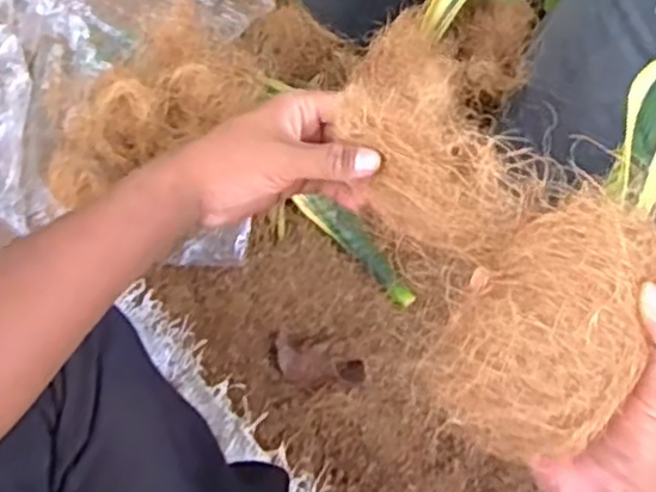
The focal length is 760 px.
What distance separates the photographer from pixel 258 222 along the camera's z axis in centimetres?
71.3

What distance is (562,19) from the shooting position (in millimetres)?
639

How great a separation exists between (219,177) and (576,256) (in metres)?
0.206

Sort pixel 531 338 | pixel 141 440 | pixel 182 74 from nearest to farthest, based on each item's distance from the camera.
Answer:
1. pixel 531 338
2. pixel 141 440
3. pixel 182 74

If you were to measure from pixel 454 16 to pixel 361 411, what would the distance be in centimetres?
36.2

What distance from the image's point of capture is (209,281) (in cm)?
70.9

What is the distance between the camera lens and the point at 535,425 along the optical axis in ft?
1.183

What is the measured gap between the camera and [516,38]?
703mm

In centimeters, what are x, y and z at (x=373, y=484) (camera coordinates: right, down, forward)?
(3.7, 19.7, 65.5)

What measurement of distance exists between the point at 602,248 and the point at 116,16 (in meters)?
0.615

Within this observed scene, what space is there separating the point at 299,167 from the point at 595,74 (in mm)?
255

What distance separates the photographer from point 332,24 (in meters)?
0.767

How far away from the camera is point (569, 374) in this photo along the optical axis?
355 millimetres

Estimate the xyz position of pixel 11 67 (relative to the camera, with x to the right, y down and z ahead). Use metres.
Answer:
(-0.331, -0.186, 0.759)

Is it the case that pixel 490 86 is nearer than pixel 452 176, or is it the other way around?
pixel 452 176

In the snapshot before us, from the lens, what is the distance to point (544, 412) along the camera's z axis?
35.7 cm

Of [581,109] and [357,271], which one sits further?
[357,271]

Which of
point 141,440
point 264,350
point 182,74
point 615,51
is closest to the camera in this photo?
point 141,440

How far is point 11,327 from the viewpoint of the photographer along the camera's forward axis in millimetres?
388

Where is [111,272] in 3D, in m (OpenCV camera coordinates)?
(-0.124, 0.015, 0.429)

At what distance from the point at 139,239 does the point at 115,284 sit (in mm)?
29

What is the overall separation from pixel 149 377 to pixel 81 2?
0.485m

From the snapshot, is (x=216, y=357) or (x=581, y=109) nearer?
(x=581, y=109)
